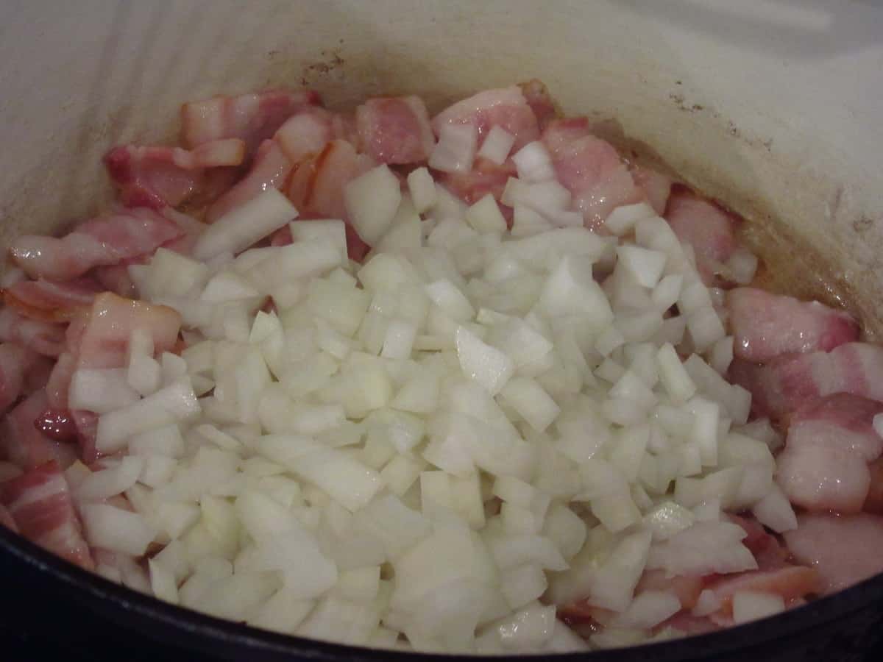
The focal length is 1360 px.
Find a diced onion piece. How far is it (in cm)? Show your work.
Location: (244, 225)
Endpoints: (193, 253), (288, 201)
Size in the image = √((288 - 193)² + (253 - 201)²) = 108 px
Physical size ≈ 2.5 cm
Depth = focal length × physical size / size in the image = 1360 × 2.5 / 108 = 31.5 cm
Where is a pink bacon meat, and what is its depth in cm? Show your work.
Location: (96, 244)
Endpoints: (16, 262), (176, 225)
Size in the image = √((176 - 16)² + (262 - 225)²) = 164 px
Physical size ≈ 3.7 cm
Depth = focal length × physical size / size in the image = 1360 × 3.7 / 164 = 30.7 cm
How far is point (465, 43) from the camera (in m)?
0.340
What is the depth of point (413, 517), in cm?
26.8
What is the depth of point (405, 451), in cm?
27.8
